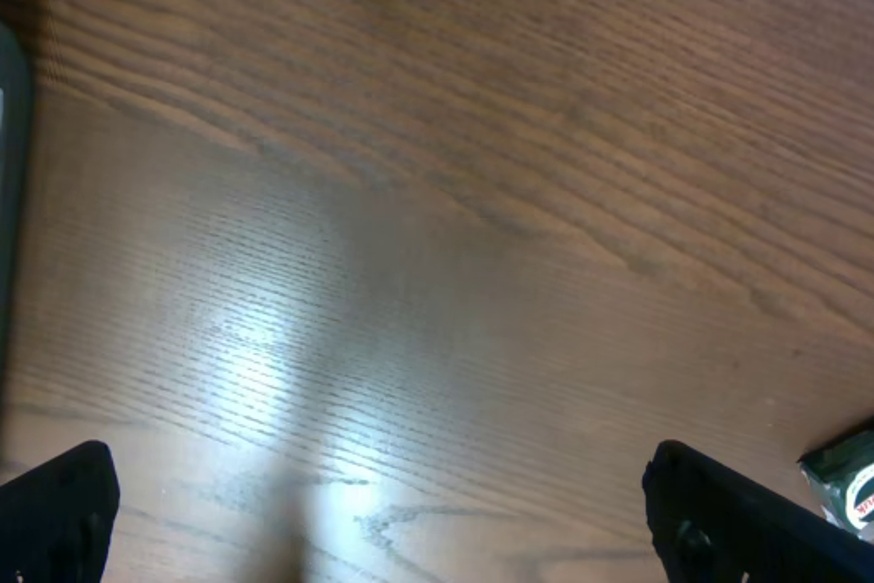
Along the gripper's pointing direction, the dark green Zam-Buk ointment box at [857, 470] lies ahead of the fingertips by 0.18 meters.
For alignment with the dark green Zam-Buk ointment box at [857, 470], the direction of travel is right.
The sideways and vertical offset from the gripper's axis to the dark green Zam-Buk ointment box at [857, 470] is 0.30 meters to the right and 0.19 meters down.
